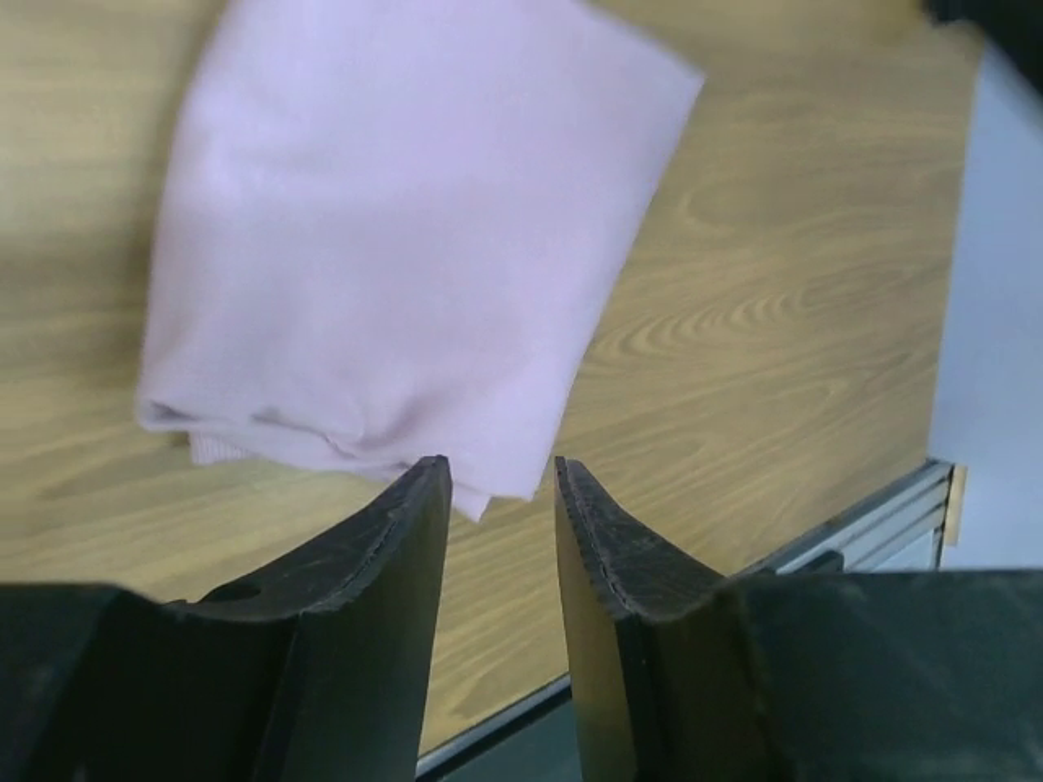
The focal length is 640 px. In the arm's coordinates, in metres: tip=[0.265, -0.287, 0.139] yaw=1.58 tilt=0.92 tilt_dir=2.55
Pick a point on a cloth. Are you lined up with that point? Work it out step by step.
Cloth: at (411, 183)
Where the gripper would land, going straight down: (325, 400)
Offset right in the image ≈ 0.038 m
Offset up in the image ≈ 0.083 m
Image right, in the arm's axes = (cos(yaw), sin(yaw)) = (cos(1.58), sin(1.58)) = (-0.009, 1.000)
Image up, in the arm's axes = (-sin(yaw), cos(yaw)) = (-1.000, -0.009)
Move = offset right × image right + offset up × image up = 0.038 × (-0.009, 1.000) + 0.083 × (-1.000, -0.009) = (-0.083, 0.037) m
Target = tip + move = (0.265, -0.287) + (-0.083, 0.037) = (0.182, -0.250) m
Length of the move = √((-0.083)² + 0.037²) = 0.091 m
Lined up (within 0.02 m)? 0.091 ≥ 0.02, so no
